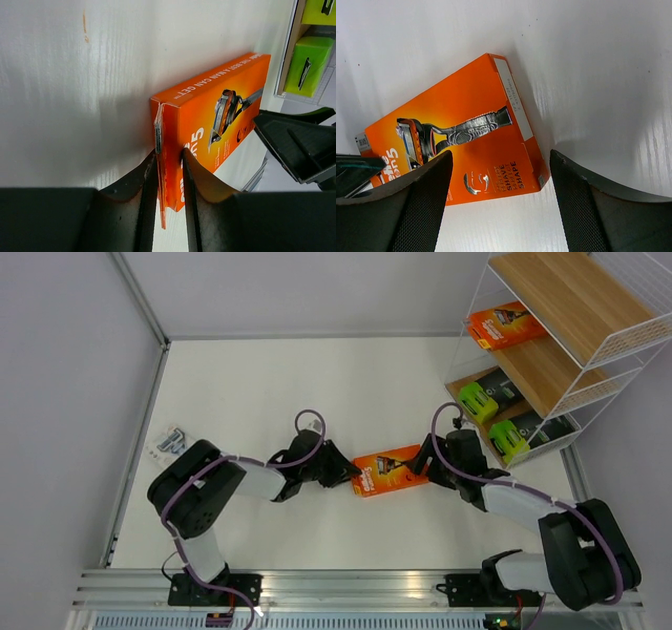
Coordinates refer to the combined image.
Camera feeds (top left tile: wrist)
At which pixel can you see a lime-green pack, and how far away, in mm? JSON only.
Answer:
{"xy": [307, 57], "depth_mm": 362}

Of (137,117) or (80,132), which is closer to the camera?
(80,132)

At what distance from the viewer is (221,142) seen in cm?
20.1

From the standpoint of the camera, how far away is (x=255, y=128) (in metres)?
0.295

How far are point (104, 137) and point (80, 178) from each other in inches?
1.04

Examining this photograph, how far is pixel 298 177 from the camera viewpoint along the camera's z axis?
20.8 cm

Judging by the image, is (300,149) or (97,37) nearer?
(97,37)

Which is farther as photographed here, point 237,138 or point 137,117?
point 237,138

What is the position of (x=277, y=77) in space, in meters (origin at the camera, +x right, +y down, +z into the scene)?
(0.211, -0.098, 0.408)

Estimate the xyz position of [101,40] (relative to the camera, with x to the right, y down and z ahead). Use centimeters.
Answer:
(-3.3, -4.1, 9.7)

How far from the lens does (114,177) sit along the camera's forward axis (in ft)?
0.443

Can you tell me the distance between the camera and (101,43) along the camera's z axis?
0.097 metres

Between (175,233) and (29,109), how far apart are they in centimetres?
22.8

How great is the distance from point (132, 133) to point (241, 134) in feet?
0.510

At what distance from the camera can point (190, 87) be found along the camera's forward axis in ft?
0.490

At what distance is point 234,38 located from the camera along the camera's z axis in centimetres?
20.4

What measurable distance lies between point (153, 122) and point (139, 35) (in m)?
0.057

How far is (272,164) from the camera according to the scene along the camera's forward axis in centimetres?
69.1
